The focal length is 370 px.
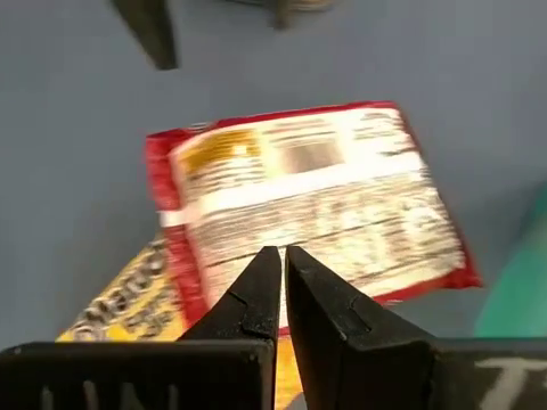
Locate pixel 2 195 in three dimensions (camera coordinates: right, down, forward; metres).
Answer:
(-0.186, -0.007, 0.243)

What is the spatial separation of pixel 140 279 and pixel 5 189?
135 mm

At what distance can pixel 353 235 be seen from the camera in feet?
0.563

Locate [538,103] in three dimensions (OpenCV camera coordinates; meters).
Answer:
(0.155, -0.060, 0.224)

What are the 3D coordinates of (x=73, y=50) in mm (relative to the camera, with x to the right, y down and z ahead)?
(-149, -115, 265)

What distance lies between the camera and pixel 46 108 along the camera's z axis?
25.6cm

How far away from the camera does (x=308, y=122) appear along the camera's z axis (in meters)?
0.188

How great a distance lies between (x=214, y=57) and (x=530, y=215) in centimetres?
21.4

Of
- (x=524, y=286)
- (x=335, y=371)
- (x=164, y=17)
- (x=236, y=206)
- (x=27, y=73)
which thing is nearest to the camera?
(x=335, y=371)

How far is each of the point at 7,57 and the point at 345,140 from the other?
26.6cm

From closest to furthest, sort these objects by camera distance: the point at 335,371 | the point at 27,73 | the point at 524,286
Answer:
the point at 335,371
the point at 524,286
the point at 27,73

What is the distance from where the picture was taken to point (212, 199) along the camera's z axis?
160 mm

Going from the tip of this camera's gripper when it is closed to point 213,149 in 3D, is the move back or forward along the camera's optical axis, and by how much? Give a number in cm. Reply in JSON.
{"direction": "forward", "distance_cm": 6.0}

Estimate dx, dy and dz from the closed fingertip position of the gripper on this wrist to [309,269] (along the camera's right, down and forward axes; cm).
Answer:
(0.4, -0.3, -2.1)

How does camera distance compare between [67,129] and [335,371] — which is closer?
[335,371]

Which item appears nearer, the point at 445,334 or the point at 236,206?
the point at 236,206

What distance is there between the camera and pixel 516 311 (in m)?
0.198

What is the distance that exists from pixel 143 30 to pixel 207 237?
0.083 meters

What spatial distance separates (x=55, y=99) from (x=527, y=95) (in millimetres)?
309

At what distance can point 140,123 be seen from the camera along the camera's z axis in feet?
0.805

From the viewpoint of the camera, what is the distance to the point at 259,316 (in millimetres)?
66

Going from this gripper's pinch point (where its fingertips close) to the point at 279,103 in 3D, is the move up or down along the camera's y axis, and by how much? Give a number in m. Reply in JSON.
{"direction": "up", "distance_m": 0.083}

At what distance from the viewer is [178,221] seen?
0.167 meters

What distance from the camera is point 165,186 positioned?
17.1 centimetres

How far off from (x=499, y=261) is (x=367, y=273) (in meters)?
0.088

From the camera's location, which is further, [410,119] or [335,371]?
[410,119]

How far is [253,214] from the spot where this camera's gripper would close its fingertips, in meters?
0.055
